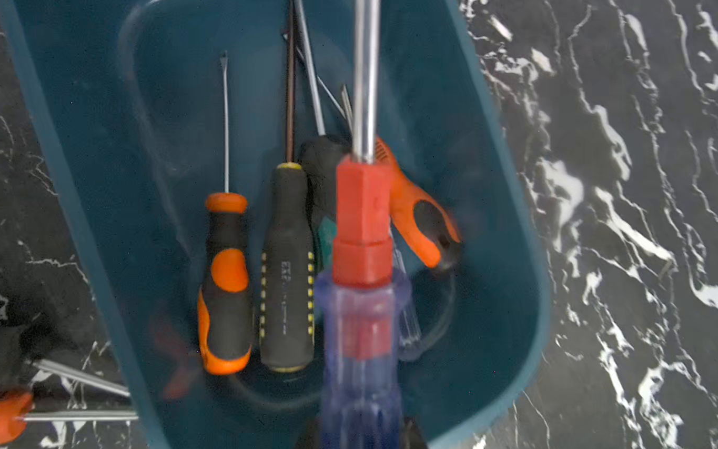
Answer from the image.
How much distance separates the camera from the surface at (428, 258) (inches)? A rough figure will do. Around 7 inches
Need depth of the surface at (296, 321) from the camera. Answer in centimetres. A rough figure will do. Around 17 centimetres
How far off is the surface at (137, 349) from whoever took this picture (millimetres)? Around 121 millimetres
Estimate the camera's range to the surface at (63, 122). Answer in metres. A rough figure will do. Around 0.13 metres
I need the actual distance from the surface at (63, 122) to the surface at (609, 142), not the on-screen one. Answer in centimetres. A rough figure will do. Around 30 centimetres
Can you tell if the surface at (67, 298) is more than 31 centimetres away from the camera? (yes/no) No
